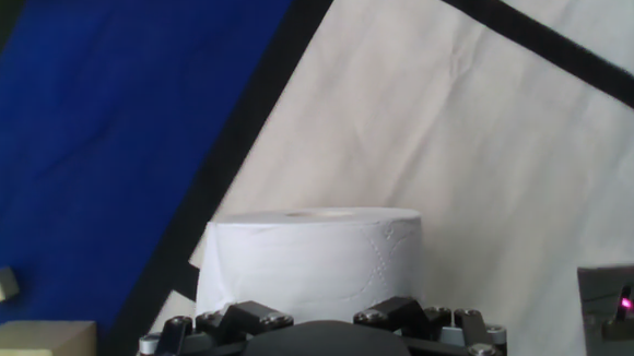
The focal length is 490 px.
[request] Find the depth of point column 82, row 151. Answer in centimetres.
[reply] around 36.8 centimetres
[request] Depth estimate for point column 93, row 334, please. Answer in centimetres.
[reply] around 35.9 centimetres
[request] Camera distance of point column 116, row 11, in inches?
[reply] around 14.6 inches
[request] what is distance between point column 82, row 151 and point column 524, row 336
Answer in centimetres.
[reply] around 34.8 centimetres
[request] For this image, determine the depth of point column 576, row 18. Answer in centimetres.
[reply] around 36.4 centimetres
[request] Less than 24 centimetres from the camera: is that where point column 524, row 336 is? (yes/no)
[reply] no
